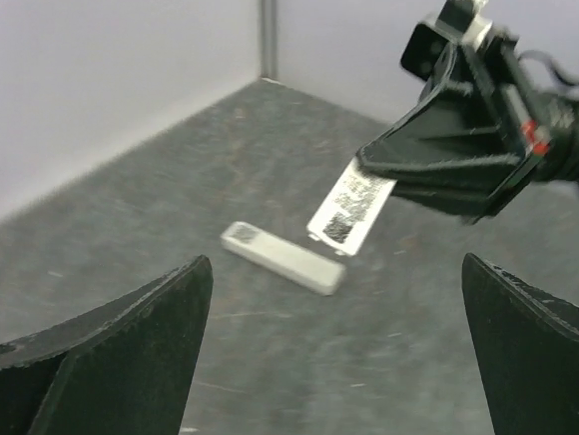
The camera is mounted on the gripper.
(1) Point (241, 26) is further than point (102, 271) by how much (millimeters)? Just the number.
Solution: 293
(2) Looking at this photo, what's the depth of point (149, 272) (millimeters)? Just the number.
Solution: 522
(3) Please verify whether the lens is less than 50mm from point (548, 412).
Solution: no
